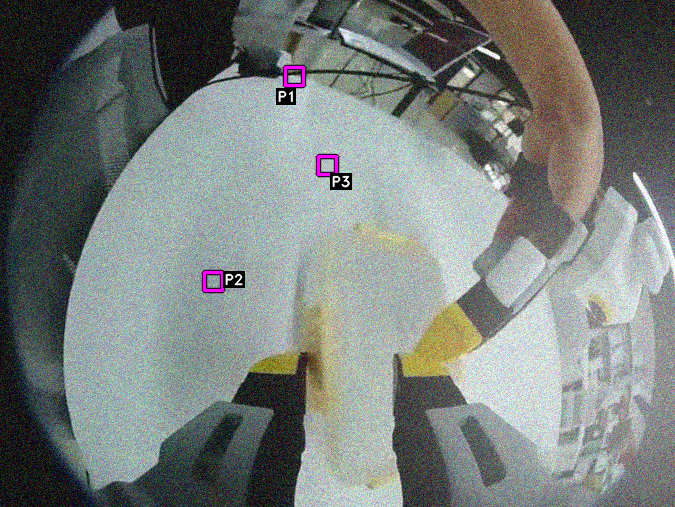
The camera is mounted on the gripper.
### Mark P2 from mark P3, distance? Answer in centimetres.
My estimate is 20.8cm.

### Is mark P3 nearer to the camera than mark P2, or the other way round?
Mark P2, I think.

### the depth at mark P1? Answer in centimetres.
I'd estimate 40.1cm.

